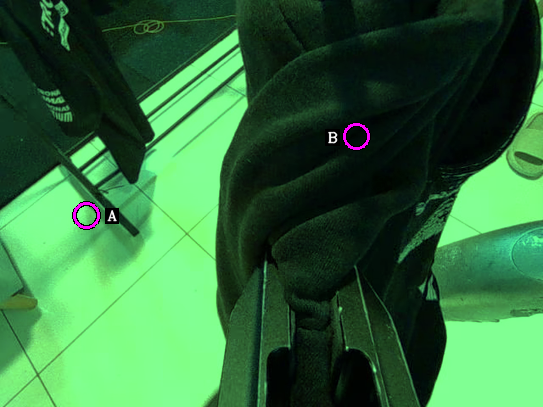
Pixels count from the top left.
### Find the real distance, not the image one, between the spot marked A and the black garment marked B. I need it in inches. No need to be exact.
About 45 inches.

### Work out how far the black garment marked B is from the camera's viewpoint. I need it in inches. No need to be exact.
About 3 inches.

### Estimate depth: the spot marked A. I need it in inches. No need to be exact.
About 42 inches.

